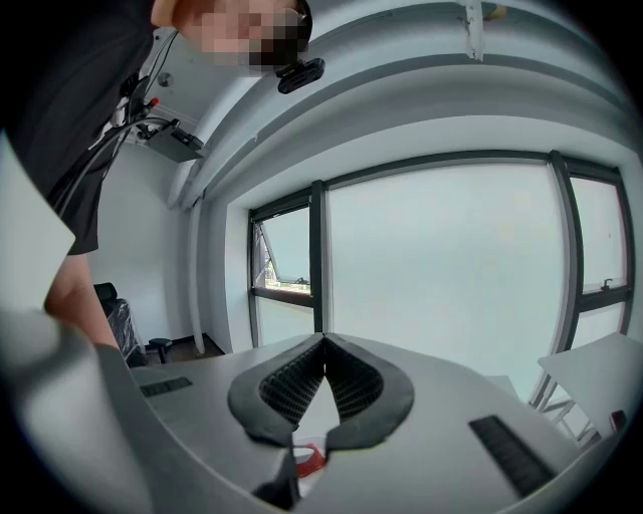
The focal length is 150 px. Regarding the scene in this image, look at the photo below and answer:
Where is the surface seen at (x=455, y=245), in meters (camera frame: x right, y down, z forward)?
(0.705, -0.070, 0.656)

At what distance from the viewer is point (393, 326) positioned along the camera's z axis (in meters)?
0.836

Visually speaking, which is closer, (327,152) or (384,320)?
(327,152)

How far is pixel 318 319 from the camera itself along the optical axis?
3.377ft

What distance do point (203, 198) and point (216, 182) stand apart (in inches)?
19.37

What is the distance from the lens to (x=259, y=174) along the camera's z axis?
1.020 meters

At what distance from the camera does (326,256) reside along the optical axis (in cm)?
105.2

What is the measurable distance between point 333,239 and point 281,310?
0.831 metres

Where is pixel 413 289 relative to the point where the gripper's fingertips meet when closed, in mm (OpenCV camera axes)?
(521, 124, 674)

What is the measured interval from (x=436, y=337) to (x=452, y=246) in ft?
1.710

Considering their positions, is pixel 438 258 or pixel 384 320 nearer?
pixel 438 258

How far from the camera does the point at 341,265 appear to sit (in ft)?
3.397

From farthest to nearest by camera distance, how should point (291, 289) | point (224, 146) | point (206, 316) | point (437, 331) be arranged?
point (206, 316)
point (291, 289)
point (224, 146)
point (437, 331)

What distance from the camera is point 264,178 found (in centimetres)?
98.1

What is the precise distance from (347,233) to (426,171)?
2.092ft

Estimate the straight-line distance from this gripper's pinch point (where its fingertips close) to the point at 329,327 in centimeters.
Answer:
105.3

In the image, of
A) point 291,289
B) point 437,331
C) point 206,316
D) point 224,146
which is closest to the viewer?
point 437,331

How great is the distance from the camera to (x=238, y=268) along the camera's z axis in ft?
4.756

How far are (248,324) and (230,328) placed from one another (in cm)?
21.9

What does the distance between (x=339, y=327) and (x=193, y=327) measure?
1968mm

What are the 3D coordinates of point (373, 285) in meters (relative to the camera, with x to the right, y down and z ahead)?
(0.313, 0.170, 0.914)

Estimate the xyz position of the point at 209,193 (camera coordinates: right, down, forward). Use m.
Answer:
(-1.339, -0.772, 1.462)

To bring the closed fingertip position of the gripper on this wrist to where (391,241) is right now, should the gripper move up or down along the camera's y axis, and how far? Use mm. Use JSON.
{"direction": "up", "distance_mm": 155}

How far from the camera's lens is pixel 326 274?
104.9 centimetres

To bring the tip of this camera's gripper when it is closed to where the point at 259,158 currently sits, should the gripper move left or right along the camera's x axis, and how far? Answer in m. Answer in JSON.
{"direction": "left", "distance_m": 0.494}

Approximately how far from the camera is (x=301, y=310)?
4.002ft

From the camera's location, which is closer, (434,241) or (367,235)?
(434,241)
